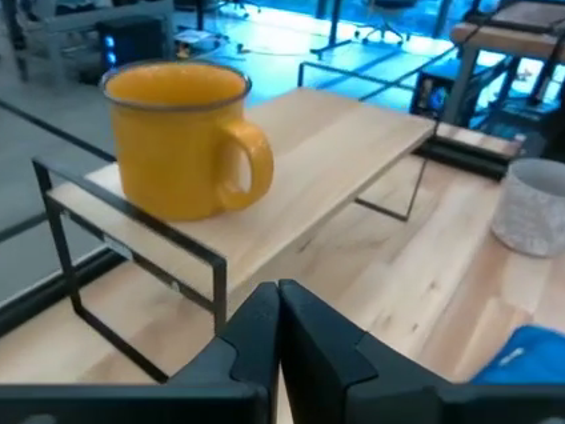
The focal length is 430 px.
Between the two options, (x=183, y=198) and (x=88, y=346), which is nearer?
(x=183, y=198)

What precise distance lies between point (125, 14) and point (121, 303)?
330.1 cm

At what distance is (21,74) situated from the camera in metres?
3.52

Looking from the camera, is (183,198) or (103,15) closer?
(183,198)

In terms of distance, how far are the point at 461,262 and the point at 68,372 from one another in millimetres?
472

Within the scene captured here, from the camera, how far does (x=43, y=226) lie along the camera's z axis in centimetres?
186.2

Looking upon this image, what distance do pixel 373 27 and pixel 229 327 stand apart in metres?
4.61

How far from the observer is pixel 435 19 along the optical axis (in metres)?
3.87

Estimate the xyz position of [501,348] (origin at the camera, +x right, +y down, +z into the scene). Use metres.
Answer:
(0.220, 0.139, 0.456)

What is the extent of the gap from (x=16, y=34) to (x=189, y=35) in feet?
4.83

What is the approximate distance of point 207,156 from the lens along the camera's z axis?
30.4 cm

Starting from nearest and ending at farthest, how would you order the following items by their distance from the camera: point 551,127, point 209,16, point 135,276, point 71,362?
1. point 71,362
2. point 135,276
3. point 551,127
4. point 209,16

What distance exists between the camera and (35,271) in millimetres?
1623

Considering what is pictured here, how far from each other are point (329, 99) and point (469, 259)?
27.4 centimetres

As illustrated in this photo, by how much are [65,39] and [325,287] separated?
3.81 meters

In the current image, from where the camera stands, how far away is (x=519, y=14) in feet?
6.47

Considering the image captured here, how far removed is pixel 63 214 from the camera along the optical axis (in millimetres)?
345

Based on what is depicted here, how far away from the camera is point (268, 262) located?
305 millimetres

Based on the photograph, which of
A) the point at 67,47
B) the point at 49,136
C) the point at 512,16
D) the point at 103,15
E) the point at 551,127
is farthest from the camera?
the point at 67,47

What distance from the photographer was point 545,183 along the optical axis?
2.007 ft

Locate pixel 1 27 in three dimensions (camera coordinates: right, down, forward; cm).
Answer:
(-264.4, -174.7, 381.6)

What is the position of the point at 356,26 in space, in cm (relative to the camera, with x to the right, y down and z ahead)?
(70.6, -181.9, 436.8)
